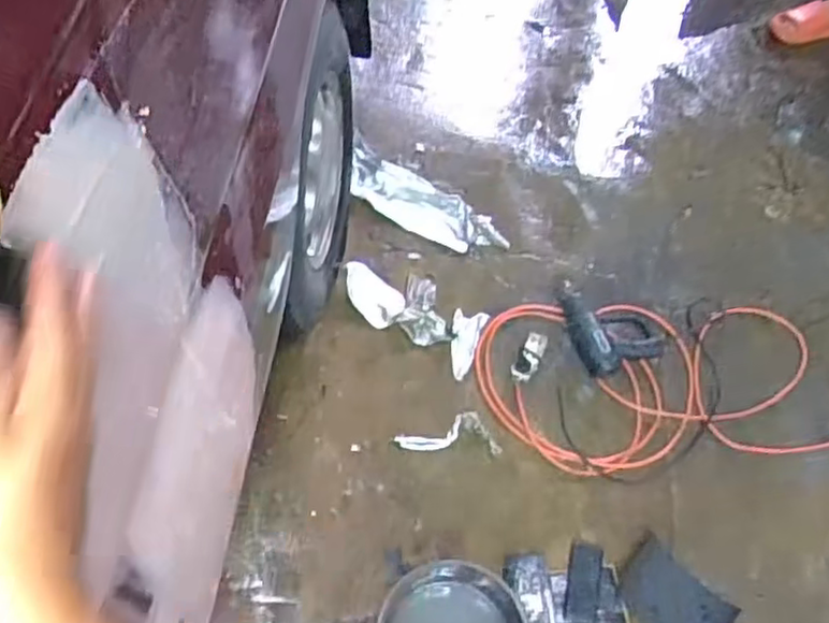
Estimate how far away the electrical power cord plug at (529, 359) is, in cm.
155.2
